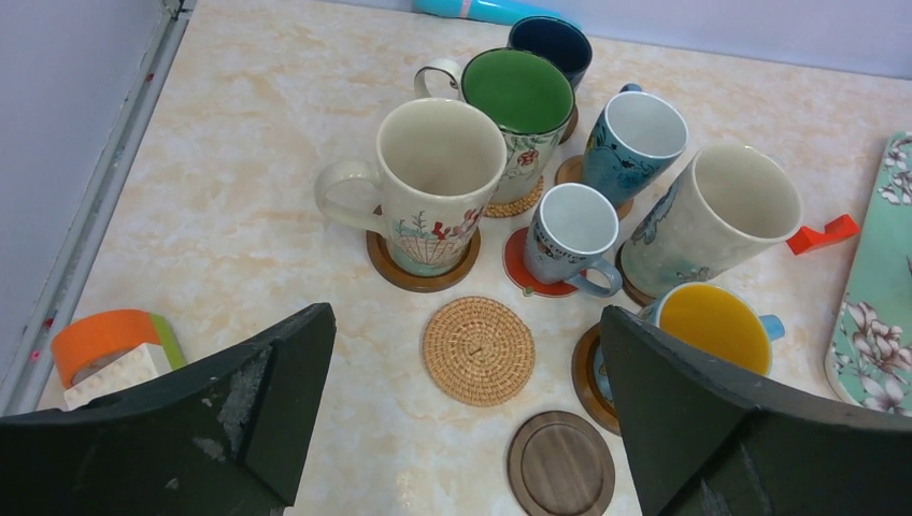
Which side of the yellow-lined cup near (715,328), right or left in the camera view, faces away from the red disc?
right
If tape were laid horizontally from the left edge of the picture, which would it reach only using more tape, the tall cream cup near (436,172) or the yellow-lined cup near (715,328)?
the yellow-lined cup
